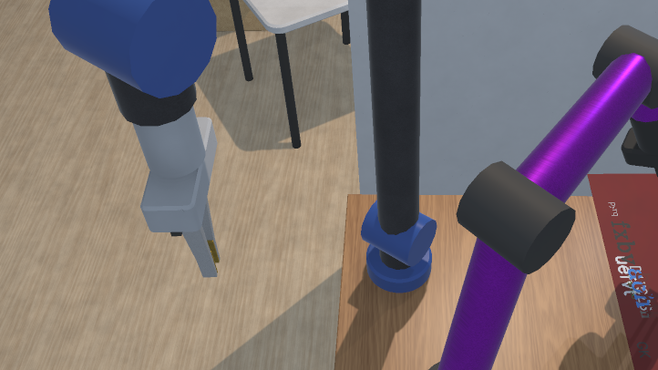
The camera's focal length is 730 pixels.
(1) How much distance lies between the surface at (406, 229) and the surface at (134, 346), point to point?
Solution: It's about 1.05 metres.
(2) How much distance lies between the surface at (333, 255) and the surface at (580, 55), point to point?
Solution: It's about 0.86 metres.
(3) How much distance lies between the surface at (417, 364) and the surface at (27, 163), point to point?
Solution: It's about 1.69 metres.
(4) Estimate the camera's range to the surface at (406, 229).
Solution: Its depth is about 1.04 metres.
